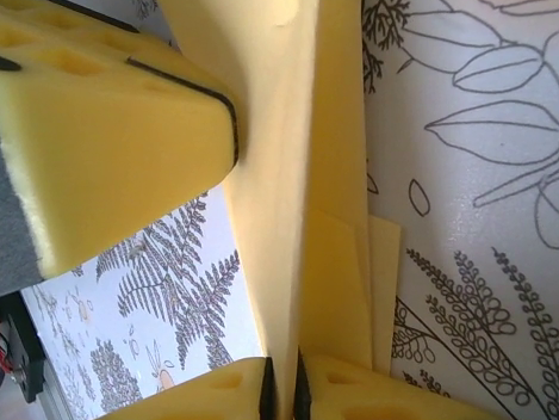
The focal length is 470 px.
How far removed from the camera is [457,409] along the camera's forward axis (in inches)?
2.65

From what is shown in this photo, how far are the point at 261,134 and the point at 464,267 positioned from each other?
42 mm

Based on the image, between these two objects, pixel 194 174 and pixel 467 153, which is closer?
pixel 467 153

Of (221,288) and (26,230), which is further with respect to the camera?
(221,288)

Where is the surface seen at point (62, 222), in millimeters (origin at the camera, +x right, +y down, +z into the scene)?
(-35, 2, 74)

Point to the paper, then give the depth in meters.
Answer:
[289, 211], 0.082 meters

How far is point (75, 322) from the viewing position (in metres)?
0.232

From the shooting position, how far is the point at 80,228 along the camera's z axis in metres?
0.076

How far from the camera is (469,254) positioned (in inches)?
2.59

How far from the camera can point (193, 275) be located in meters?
0.129

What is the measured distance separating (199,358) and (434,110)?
0.102m

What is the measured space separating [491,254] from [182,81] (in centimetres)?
6.1

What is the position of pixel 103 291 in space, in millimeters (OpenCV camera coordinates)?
(-72, 33, 190)

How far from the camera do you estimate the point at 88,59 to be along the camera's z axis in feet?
0.259

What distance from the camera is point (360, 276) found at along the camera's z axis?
0.078 m

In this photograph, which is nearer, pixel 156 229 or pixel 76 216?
pixel 76 216

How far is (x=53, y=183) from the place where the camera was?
71mm

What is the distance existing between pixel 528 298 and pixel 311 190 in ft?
0.116
